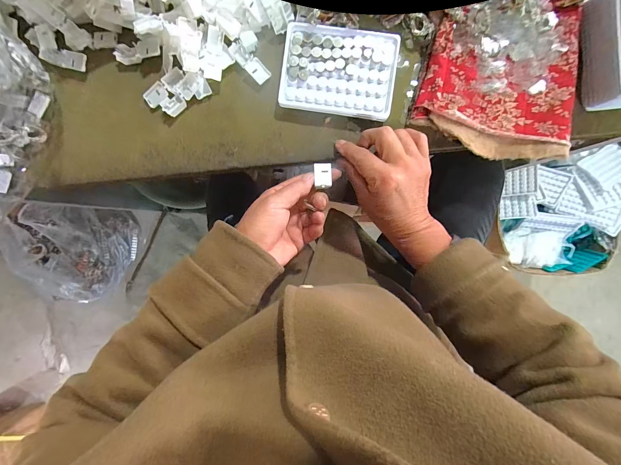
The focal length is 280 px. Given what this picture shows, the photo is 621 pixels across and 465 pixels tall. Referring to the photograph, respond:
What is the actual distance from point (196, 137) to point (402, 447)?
1.166 ft

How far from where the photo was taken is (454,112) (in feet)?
1.043

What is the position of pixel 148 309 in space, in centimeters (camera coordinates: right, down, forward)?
(-15.3, 7.3, 27.0)

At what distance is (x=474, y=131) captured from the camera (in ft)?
1.055

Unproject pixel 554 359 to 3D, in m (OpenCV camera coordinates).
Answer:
(0.213, 0.111, 0.249)

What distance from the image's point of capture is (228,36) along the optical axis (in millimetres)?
327

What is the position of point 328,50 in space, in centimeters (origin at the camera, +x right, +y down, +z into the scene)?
(2.0, -20.6, 32.2)

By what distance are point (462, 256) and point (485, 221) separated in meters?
0.147

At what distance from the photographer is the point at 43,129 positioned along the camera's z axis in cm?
33.7

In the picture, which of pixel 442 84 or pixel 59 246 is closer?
pixel 442 84

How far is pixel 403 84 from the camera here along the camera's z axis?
0.344 meters

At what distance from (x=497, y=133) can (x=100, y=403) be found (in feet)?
1.519

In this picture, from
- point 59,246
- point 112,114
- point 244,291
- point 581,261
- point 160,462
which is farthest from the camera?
point 59,246

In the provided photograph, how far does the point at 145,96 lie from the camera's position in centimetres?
33.8

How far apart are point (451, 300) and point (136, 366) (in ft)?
0.988

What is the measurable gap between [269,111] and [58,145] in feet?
0.855

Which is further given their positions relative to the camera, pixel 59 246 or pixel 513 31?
pixel 59 246

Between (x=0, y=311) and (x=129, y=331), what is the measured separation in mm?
1048

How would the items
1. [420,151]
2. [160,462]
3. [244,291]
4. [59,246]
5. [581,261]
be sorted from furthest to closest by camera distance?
[59,246] > [581,261] > [420,151] > [244,291] > [160,462]

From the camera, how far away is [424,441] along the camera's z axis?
0.153 metres

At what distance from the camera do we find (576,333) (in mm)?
252

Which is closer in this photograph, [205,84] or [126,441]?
[126,441]

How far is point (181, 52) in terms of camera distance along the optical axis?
31.5 cm
